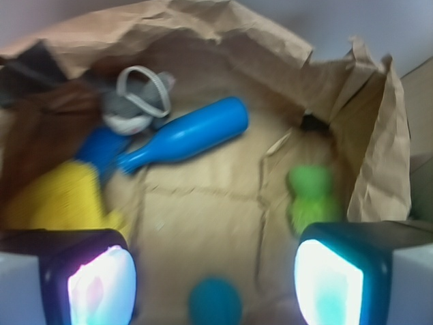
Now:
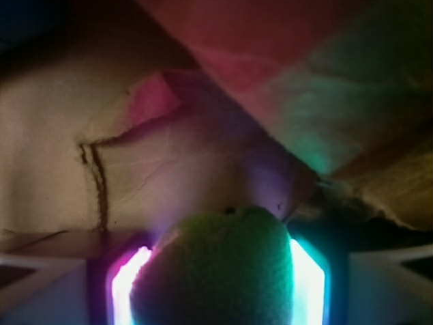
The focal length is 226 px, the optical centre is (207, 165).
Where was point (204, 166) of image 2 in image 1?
[287, 160]
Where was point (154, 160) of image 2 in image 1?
[274, 161]
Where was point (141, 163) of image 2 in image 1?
[271, 162]
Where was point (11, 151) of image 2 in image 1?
[230, 167]
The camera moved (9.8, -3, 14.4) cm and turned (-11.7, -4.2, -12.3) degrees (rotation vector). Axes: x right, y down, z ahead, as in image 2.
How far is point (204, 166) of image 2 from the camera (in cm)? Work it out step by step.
Same point in image 1: (287, 160)
Lens distortion: small
With the camera's turn undone = (287, 160) rotated by (11.7, 4.2, 12.3) degrees = (312, 133)
Disparity in x = 312 − 204 = 108 px
Pixels from centre = 312 − 207 = 105 px
Depth = (focal length × move right − pixels from centre × move ahead) / disparity = (226 × 9.8 − 105 × 14.4) / 108 = (2214.8 − 1512) / 108 = 702.8 / 108 = 6.5 cm
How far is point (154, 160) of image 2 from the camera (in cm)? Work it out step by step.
Same point in image 1: (274, 161)
Lens distortion: small
With the camera's turn undone = (274, 161) rotated by (11.7, 4.2, 12.3) degrees = (298, 131)
Disparity in x = 298 − 154 = 144 px
Pixels from centre = 298 − 207 = 91 px
Depth = (focal length × move right − pixels from centre × move ahead) / disparity = (226 × 9.8 − 91 × 14.4) / 144 = (2214.8 − 1310.4) / 144 = 904.4 / 144 = 6.3 cm
